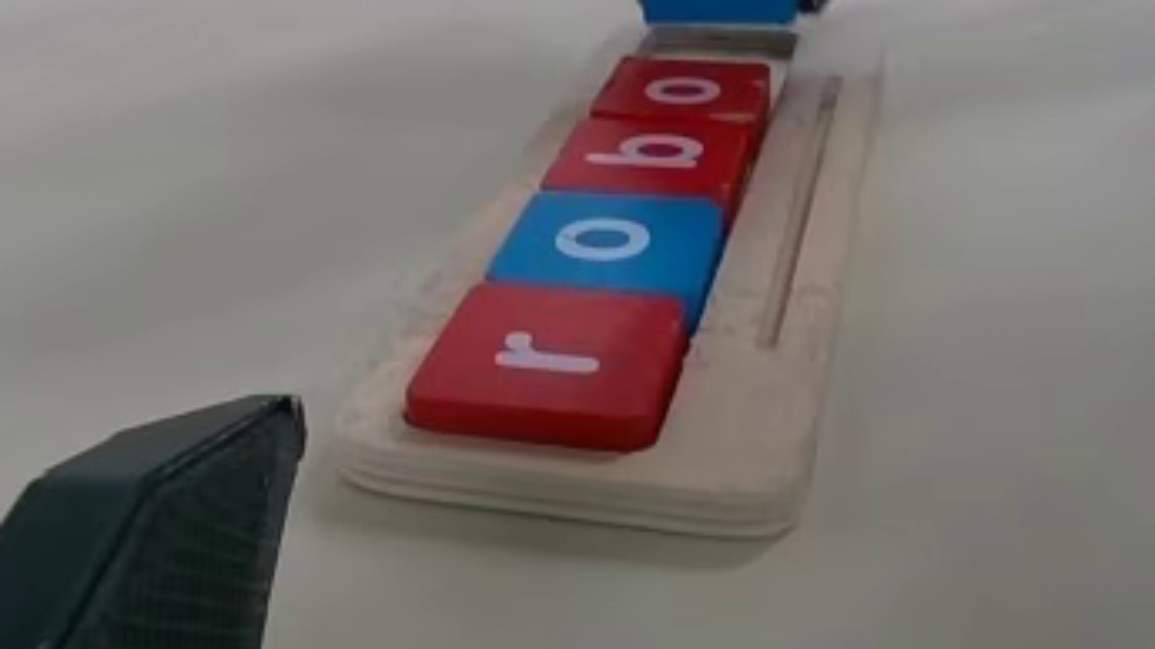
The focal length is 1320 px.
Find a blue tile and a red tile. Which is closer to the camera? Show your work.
Blue tile: at (570, 242), depth ≈ 18.7 cm
Red tile: at (533, 362), depth ≈ 16.1 cm
Compare the depths: 16.1 < 18.7
Answer: red tile
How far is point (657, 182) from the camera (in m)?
0.205
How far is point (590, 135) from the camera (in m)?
0.221
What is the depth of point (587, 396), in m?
0.155
